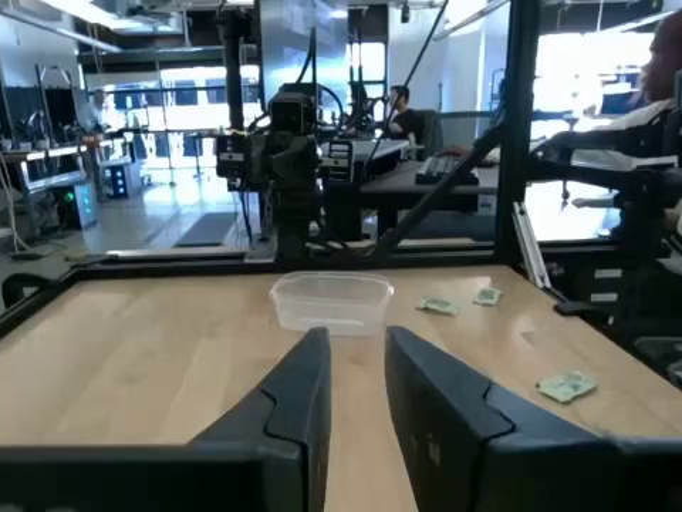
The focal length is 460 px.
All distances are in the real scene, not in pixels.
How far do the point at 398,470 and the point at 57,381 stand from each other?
352 millimetres

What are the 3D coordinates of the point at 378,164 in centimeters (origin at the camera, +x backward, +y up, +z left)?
(-143.1, 28.1, -11.2)

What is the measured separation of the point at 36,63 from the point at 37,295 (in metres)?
5.184

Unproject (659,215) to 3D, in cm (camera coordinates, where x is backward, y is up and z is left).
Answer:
(-75.7, 6.4, -50.2)

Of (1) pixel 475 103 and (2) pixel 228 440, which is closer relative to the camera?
(2) pixel 228 440

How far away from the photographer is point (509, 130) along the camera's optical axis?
0.739 m

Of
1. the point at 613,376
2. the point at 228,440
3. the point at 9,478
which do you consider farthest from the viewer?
the point at 613,376

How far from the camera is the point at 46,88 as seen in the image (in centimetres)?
445.0

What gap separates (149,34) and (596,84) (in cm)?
444.4

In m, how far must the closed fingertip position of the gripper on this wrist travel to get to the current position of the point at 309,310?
0.459

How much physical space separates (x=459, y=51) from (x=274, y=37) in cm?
360.3

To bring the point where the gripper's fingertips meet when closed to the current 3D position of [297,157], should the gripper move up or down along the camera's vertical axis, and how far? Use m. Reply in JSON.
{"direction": "up", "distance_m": 0.145}

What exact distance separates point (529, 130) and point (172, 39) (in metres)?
5.112

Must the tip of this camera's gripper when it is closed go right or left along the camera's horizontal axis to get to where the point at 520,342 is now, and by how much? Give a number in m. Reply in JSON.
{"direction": "right", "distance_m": 0.197}

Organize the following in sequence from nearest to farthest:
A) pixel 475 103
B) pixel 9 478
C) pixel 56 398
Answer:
pixel 9 478, pixel 56 398, pixel 475 103

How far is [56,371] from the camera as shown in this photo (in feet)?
1.532

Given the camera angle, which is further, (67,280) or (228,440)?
(67,280)

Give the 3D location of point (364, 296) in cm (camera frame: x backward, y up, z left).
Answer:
(-64.1, -5.6, -3.1)

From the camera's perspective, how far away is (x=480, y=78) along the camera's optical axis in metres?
4.377

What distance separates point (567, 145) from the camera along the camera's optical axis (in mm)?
751

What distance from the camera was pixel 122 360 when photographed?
490 millimetres

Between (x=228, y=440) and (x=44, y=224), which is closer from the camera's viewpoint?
(x=228, y=440)

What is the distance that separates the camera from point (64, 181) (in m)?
4.651

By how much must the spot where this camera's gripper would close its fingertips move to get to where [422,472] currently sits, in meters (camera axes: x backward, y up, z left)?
(0.028, -0.018, -0.012)

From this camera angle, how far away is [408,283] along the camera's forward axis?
71.4cm

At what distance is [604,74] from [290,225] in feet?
14.393

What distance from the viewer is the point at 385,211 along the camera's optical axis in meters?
1.315
